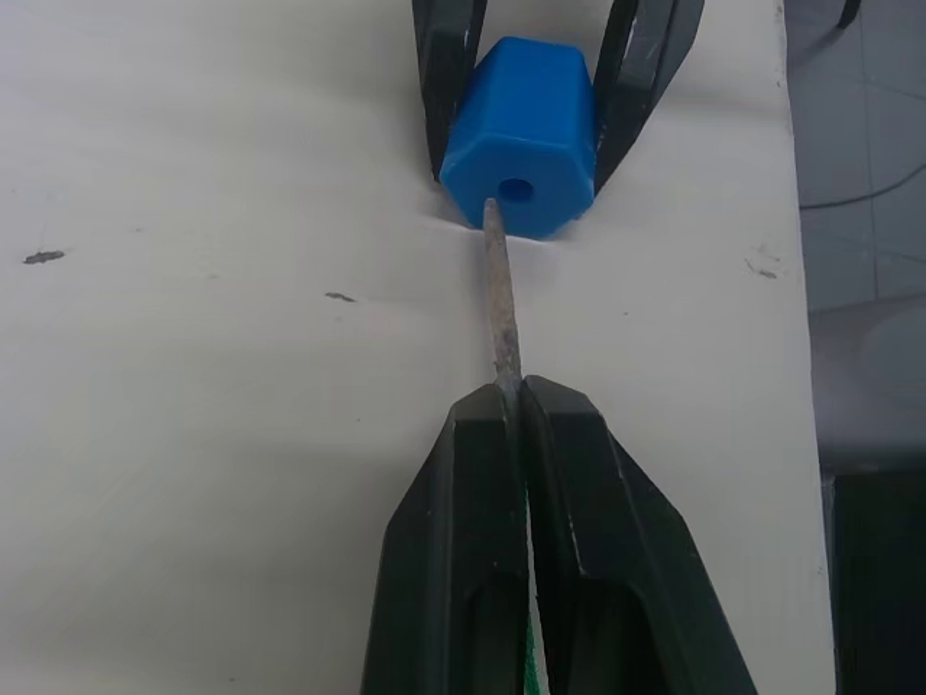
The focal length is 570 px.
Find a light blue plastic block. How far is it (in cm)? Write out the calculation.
Location: (518, 148)
Edge pixels: (508, 231), (543, 42)
Apparent size = √((543 − 508)² + (231 − 42)²) = 192 px
Physical size ≈ 3.9 cm
Distance from the camera = focal length × physical size / apparent size = 570 × 3.9 / 192 = 11.6 cm
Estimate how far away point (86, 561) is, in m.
0.096
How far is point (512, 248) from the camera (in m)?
0.128
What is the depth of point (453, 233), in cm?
12.8
